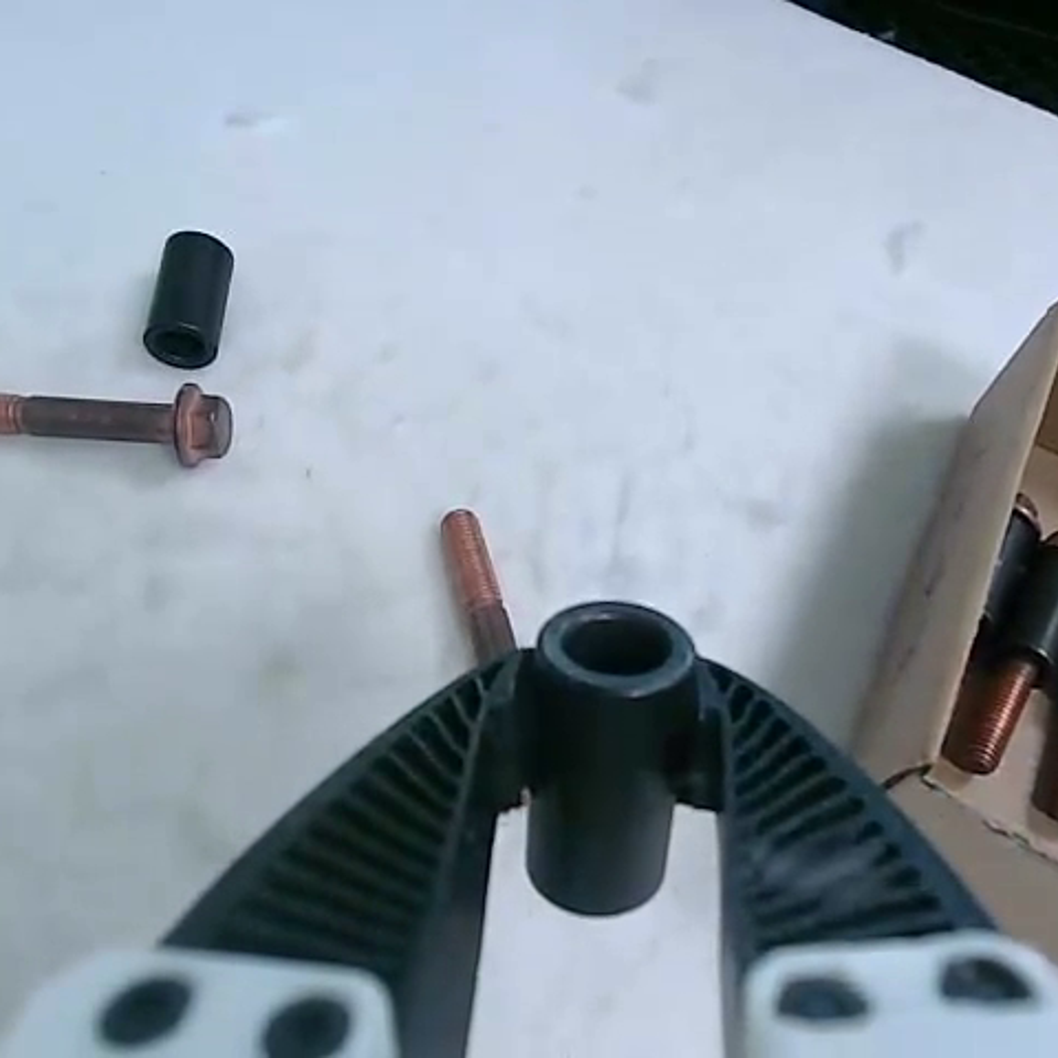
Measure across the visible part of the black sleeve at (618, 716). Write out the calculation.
Physical span ≈ 4.1 cm
Endpoints: (613, 603), (628, 912)
Apparent span = √((628 − 613)² + (912 − 603)²) = 309 px
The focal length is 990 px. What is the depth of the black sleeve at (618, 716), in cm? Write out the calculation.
Depth = focal length × physical span ÷ apparent span = 990 × 4.1 ÷ 309 = 13.1 cm
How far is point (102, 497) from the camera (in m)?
0.238
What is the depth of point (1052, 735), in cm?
25.3
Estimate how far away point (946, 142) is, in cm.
38.9
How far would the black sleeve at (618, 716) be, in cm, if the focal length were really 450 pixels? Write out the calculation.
Depth = focal length × physical span ÷ apparent span = 450 × 4.1 ÷ 309 = 6.0 cm
